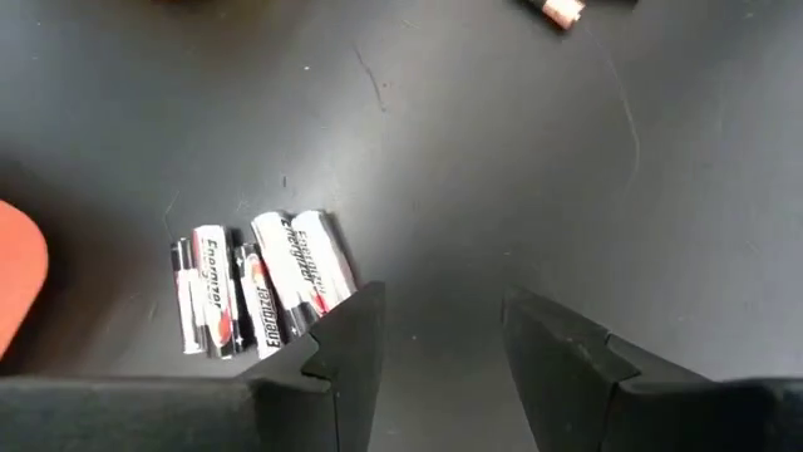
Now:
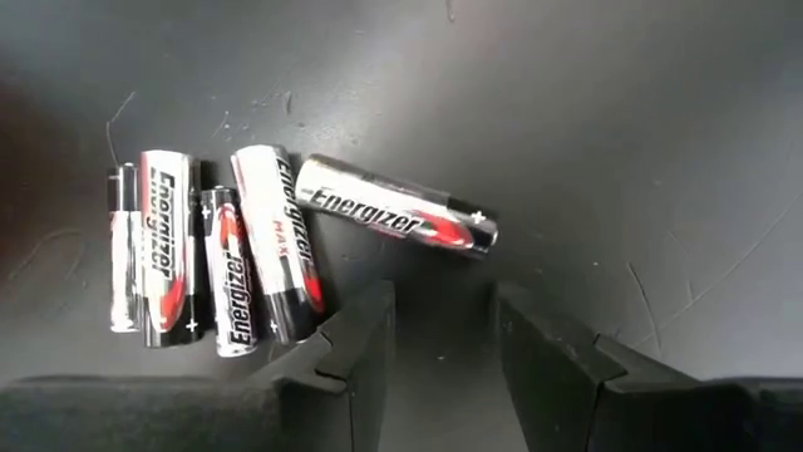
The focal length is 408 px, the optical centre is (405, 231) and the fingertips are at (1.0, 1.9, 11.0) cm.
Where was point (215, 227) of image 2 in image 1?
[246, 271]
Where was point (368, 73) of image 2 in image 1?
[334, 154]
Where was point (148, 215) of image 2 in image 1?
[202, 269]
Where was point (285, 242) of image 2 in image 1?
[293, 273]
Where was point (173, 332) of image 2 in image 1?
[228, 346]
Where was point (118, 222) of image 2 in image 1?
[181, 278]
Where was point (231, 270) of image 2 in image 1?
[261, 298]
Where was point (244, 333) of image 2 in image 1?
[275, 340]
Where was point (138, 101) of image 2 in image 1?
[182, 197]
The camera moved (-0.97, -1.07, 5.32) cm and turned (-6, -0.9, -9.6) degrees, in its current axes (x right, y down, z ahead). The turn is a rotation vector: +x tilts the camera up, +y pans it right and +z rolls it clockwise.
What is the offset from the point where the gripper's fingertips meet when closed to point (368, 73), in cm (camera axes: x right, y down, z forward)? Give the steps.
Same point in image 1: (334, 154)
Lens distortion: small
With the camera's turn undone = (334, 154) rotated by (6, 0.9, 9.6) degrees = (357, 98)
Shift in y = 98 - 73 = 25 px
Pixels from centre = 98 - 231 = -133 px
Depth = (focal length * move down - pixels from centre * move ahead) / shift = (408 * (-1.07) - (-133) * 5.32) / 25 = (-436.56 - (-707.56)) / 25 = 271 / 25 = 10.8 cm
Right of the camera = (x - centre x) * depth / focal length = (368 - 405) * 10.8 / 408 = -1.0 cm
Down from the camera = (y - centre y) * depth / focal length = (73 - 231) * 10.8 / 408 = -4.2 cm
From the fingertips = (right, down, depth) - fingertips = (-1.0, -4.2, 10.8) - (1.0, 1.9, 11.0) = (-2.0, -6.1, -0.2) cm
Between the fingers? no
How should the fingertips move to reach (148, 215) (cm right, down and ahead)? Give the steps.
Same point in image 1: (202, 269)
Lens distortion: small
With the camera's turn undone = (202, 269) rotated by (6, 0.9, 9.6) degrees = (210, 193)
Shift in x = 210 - 148 = 62 px
Pixels from centre = 210 - 405 = -195 px
Depth = (focal length * move right - pixels from centre * move ahead) / shift = (408 * (-0.97) - (-195) * 5.32) / 62 = (-395.76 - (-1037.4)) / 62 = 641.64 / 62 = 10.3 cm
Right of the camera = (x - centre x) * depth / focal length = (148 - 405) * 10.3 / 408 = -6.5 cm
Down from the camera = (y - centre y) * depth / focal length = (215 - 231) * 10.3 / 408 = -0.4 cm
From the fingertips = (right, down, depth) - fingertips = (-6.5, -0.4, 10.3) - (1.0, 1.9, 11.0) = (-7.5, -2.3, -0.7) cm
Between the fingers? no
